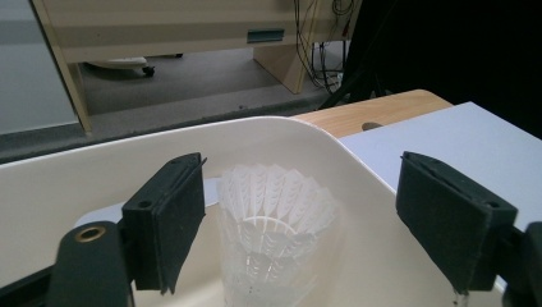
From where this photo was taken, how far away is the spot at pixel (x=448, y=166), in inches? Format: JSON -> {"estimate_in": 3.3}
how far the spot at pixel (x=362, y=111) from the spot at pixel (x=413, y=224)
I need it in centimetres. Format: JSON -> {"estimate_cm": 45.1}
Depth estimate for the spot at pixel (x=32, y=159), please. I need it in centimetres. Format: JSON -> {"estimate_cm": 10.9}
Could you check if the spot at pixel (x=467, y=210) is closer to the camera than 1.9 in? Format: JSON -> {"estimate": false}
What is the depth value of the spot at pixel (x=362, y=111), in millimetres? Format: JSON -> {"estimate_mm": 513}
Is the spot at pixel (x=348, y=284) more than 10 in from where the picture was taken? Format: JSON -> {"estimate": false}
